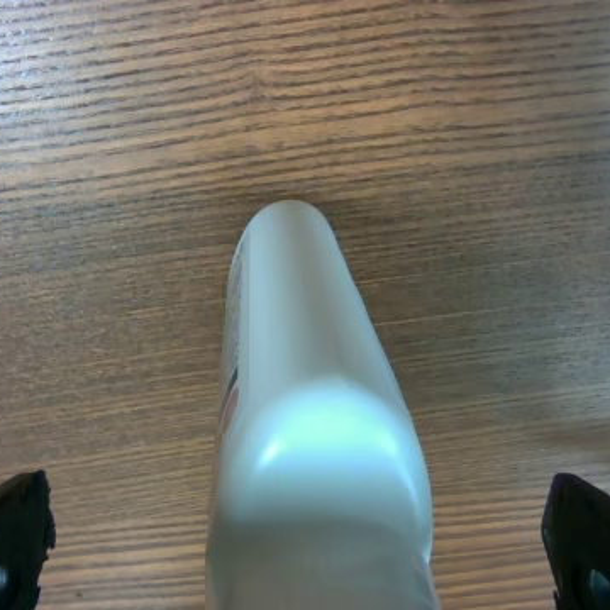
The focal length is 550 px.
from the fingertips, is the white bottle near (321,510) under 4 centimeters away
Return a boolean.
Answer:
true
